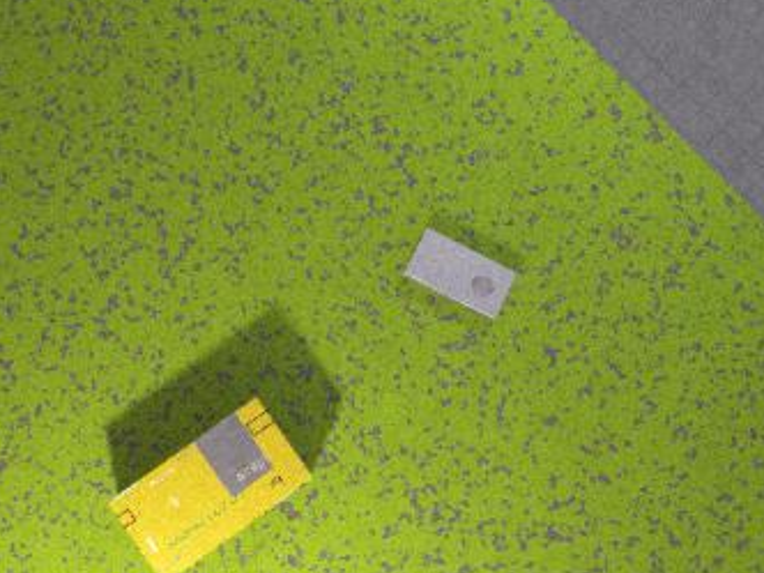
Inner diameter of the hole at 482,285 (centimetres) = 2.2
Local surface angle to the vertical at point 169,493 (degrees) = 90
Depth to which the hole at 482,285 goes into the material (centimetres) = 0.8
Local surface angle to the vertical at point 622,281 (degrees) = 90
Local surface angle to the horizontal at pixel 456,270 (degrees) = 0
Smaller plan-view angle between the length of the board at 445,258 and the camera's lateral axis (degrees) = 27
